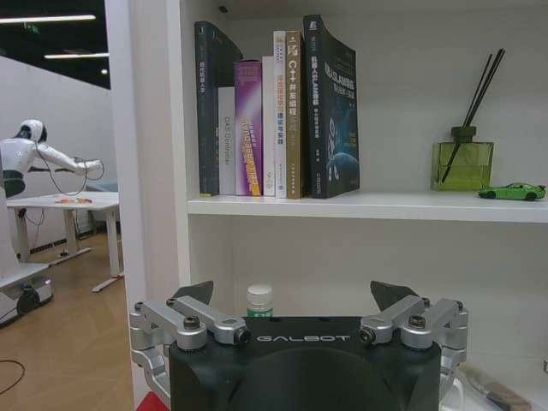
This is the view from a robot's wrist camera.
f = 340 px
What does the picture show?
A black Galbot gripper faces white shelves holding books, a reed diffuser and a green toy car, with a white robot arm and a table in the room at left.
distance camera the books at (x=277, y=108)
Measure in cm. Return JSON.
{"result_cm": 48.6}
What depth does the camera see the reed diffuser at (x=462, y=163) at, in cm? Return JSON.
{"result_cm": 60.1}
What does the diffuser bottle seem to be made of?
It seems to be made of green-tinted glass.
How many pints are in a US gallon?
There are 8 pints in a US gallon.
